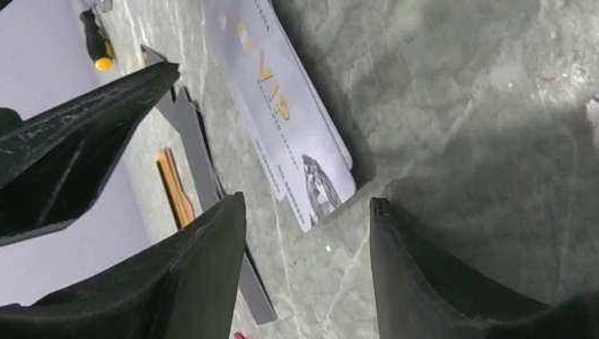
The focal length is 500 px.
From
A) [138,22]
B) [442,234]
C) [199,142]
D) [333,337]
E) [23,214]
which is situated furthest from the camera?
[138,22]

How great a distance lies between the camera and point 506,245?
0.358 feet

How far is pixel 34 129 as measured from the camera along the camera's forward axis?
0.172 metres

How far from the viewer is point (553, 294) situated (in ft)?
0.334

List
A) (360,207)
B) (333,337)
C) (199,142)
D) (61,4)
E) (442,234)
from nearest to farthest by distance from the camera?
(442,234) → (360,207) → (333,337) → (199,142) → (61,4)

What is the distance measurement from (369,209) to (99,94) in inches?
4.12

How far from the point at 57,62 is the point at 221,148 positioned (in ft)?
2.313

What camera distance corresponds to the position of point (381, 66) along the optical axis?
0.130 meters

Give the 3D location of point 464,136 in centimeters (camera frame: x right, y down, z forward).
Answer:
(3.7, -0.7, 11.0)

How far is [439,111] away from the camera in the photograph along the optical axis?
11.5 centimetres

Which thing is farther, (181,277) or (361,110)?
(361,110)

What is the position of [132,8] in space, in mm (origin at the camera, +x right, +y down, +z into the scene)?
(-134, -130, 400)

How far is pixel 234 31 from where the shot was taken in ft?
0.642

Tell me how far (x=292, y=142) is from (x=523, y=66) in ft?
0.323

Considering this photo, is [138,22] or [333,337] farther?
[138,22]

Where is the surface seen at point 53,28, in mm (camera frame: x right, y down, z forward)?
(-426, -246, 868)

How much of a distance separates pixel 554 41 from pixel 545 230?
0.038 metres

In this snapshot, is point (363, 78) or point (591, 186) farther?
point (363, 78)

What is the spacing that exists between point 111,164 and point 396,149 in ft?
0.431

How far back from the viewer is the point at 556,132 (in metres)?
0.089

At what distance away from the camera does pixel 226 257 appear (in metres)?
0.121

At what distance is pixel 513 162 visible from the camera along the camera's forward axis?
100mm
